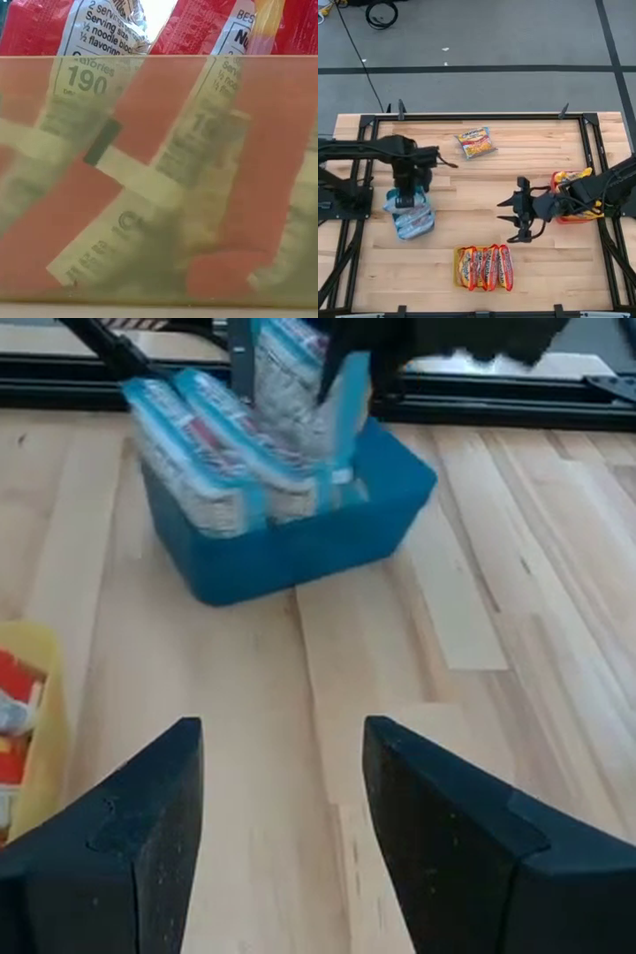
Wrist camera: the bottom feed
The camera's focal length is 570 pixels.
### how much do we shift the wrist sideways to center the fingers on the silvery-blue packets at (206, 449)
Looks like 3.0 centimeters to the left.

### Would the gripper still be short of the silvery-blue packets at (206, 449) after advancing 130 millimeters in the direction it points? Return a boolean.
True

